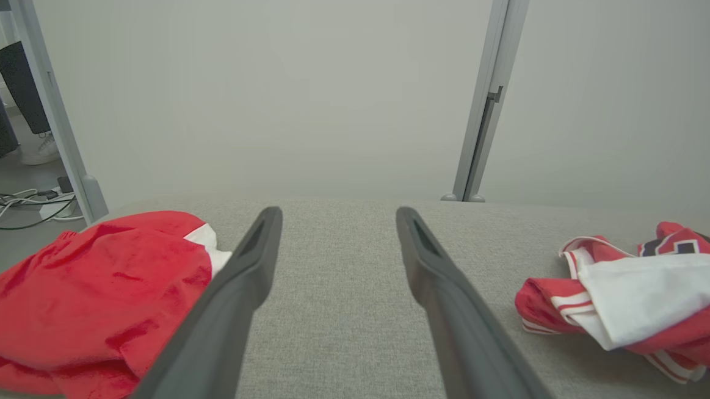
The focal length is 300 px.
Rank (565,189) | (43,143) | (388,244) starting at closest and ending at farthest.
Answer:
(388,244)
(565,189)
(43,143)

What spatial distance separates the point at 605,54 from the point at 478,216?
0.508 metres

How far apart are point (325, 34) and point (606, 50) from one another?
579 millimetres

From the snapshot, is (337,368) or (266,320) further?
(266,320)

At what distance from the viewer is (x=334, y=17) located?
0.590m

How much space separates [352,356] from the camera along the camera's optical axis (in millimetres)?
218

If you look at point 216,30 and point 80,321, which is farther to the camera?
point 216,30

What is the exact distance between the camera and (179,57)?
0.630 meters

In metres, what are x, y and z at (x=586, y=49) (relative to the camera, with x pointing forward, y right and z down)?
(0.600, 0.473, -0.307)

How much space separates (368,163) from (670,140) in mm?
708

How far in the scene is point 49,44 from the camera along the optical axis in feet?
2.027

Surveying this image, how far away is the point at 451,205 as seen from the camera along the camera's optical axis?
45.0cm

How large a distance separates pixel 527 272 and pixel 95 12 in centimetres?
91.2

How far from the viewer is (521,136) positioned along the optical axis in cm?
69.2

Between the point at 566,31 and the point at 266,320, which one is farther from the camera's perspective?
the point at 566,31

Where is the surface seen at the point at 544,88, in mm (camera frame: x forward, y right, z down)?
(641, 408, -239)

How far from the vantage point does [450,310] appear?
0.071 m

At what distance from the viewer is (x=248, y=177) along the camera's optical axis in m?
0.761

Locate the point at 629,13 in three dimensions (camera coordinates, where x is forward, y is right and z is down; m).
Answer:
(0.565, 0.542, -0.368)

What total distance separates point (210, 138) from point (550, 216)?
71.3cm

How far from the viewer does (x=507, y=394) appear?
0.055m

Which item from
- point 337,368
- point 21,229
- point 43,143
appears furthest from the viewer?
point 43,143

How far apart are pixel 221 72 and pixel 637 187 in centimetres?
103.5
